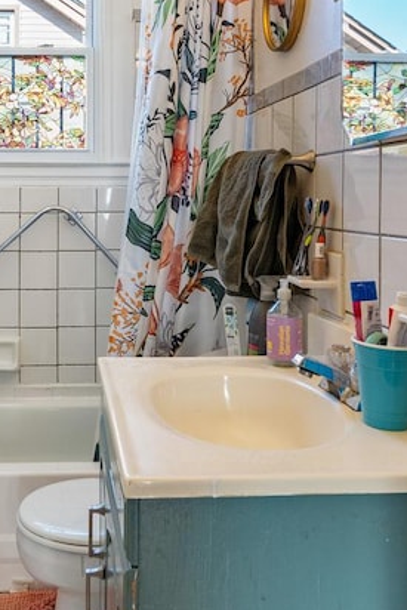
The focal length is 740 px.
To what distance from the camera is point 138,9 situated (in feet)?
9.15

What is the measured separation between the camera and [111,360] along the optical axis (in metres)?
1.50

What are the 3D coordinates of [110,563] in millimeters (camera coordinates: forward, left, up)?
(1233, 152, -397)

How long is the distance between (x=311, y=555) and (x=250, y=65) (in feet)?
4.84

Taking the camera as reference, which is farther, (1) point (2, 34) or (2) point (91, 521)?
(1) point (2, 34)

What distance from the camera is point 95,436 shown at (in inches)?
112

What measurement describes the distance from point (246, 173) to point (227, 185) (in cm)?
8

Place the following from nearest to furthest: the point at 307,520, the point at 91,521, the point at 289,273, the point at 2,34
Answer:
1. the point at 307,520
2. the point at 91,521
3. the point at 289,273
4. the point at 2,34

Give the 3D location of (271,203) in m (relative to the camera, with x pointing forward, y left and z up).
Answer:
(1.64, -0.15, 0.23)

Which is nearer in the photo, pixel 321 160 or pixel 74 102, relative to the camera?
pixel 321 160

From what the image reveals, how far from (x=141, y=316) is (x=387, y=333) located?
1100mm

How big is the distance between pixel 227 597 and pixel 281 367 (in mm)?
604

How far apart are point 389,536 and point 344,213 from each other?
65 centimetres

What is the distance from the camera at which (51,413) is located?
2816 millimetres

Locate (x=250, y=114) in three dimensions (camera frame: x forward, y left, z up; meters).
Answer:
(2.11, -0.14, 0.56)

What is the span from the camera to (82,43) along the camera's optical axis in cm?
286

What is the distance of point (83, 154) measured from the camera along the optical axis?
287cm

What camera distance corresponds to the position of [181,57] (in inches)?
83.0

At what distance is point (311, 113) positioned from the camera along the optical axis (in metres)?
1.63

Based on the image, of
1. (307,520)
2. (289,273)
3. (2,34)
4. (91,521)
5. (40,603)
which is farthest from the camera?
(2,34)

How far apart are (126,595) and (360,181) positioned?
809 millimetres

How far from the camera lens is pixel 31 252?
280cm

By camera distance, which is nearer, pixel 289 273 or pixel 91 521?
pixel 91 521
